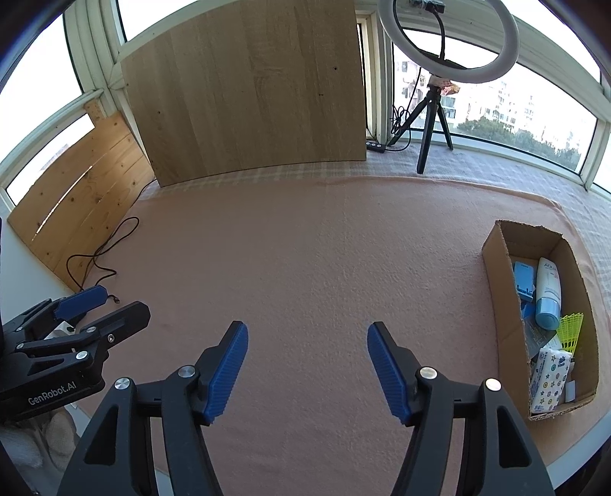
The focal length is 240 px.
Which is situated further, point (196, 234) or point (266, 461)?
point (196, 234)

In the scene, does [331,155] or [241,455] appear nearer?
[241,455]

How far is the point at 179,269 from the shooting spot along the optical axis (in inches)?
13.69

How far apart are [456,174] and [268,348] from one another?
488mm

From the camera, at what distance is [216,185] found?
1.592 feet

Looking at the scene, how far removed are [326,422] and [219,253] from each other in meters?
0.283

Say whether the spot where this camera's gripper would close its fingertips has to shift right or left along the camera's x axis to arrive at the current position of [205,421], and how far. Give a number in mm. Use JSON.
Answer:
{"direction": "left", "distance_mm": 33}

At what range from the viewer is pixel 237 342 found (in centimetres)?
9.9

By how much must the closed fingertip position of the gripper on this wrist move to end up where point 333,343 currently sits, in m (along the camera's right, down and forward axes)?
(0.028, 0.051, 0.119)

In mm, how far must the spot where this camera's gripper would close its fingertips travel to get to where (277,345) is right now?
143

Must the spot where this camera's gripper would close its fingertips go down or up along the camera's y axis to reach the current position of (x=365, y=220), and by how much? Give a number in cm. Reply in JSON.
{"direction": "up", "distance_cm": 10.4}

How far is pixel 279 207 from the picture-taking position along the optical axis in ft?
1.303

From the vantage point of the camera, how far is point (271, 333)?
266mm

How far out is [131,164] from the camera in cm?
50.0

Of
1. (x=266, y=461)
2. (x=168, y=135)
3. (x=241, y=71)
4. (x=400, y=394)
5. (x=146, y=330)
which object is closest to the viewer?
(x=400, y=394)

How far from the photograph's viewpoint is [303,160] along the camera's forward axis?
475 mm

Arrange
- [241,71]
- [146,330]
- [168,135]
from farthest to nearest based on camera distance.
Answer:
[168,135] → [241,71] → [146,330]

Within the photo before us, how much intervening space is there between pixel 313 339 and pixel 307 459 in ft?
0.446

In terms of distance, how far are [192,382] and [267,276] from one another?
24.9cm

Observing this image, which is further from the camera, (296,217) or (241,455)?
(296,217)

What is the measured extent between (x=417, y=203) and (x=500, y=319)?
23.2 cm

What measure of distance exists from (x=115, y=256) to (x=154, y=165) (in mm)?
264

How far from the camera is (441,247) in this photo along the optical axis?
0.984 ft

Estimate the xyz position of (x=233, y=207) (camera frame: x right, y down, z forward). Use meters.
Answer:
(-0.137, -0.107, 0.420)

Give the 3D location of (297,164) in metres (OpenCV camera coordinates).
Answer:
(-0.020, -0.218, 0.480)

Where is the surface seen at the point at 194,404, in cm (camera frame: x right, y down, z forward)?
(-3.6, 4.6, 6.1)

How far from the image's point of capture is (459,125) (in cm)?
45.2
